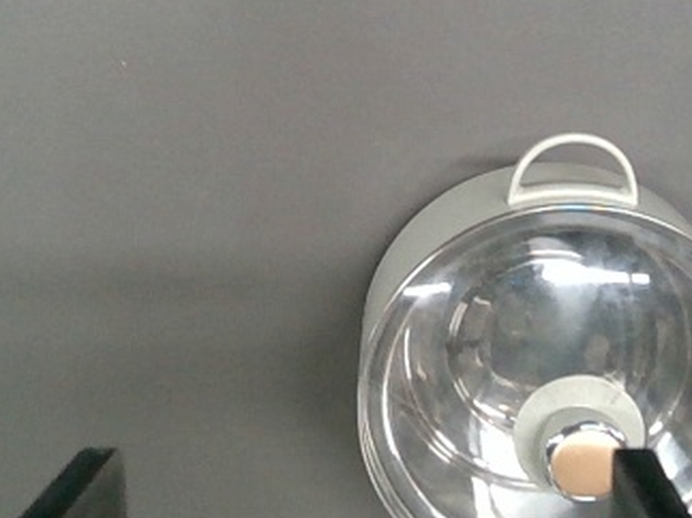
**farther from camera: point x=487, y=510 or point x=206, y=238?
a: point x=487, y=510 b: point x=206, y=238**
b: point x=206, y=238

**I want to know how far point x=148, y=24 is from the camera.
a: 0.555 m b: 0.060 m c: 0.127 m d: 0.265 m**
a: 0.555 m

**How far does point x=354, y=101 lie from the point of view of this shot?
a: 0.210 m b: 0.559 m c: 0.911 m d: 0.343 m**
b: 0.559 m

**Estimate the true distance between point x=326, y=88 and point x=354, y=101.
a: 0.042 m b: 0.084 m c: 0.021 m d: 0.170 m**
c: 0.021 m

